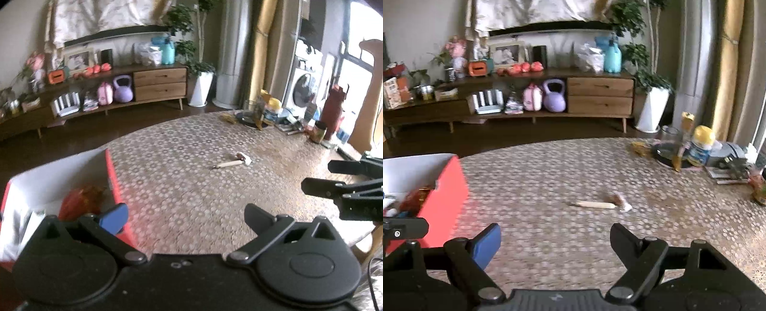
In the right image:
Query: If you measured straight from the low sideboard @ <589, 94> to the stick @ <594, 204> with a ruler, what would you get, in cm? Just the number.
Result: 135.4
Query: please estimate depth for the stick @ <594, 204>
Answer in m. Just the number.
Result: 0.460
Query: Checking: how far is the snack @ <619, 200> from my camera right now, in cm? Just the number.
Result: 46.6
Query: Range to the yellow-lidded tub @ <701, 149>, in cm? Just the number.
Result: 55.1
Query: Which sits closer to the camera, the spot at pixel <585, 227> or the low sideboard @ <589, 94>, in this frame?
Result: spot at pixel <585, 227>
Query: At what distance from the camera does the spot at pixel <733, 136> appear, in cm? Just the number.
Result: 144.3
